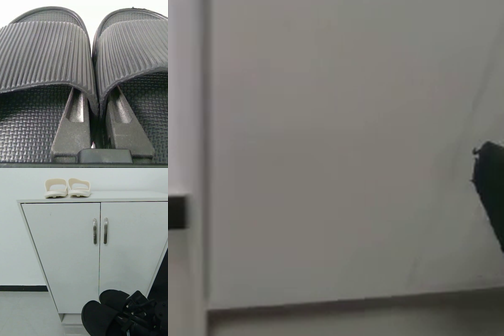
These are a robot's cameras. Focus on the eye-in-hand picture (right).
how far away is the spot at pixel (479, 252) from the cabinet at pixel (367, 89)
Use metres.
Roughly 0.252 metres.
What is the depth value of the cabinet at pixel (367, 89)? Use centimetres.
Roughly 41.5 centimetres.
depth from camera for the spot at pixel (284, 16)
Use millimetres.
Roughly 357 millimetres.
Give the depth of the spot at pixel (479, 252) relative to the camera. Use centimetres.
Roughly 58.7 centimetres.
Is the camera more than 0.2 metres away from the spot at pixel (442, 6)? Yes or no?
Yes.
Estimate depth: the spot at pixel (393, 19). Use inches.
Roughly 15.1 inches.
